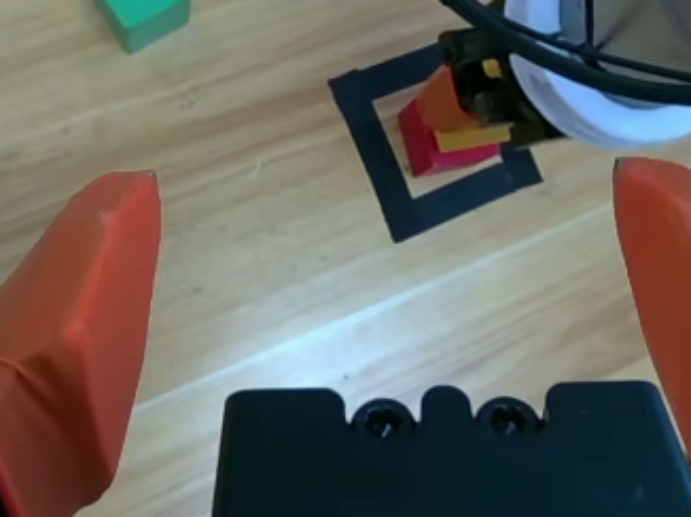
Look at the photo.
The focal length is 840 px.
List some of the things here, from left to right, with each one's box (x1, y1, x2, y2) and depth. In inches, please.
- black square frame: [329, 44, 543, 244]; 19.5 in
- red block: [398, 102, 500, 178]; 18.5 in

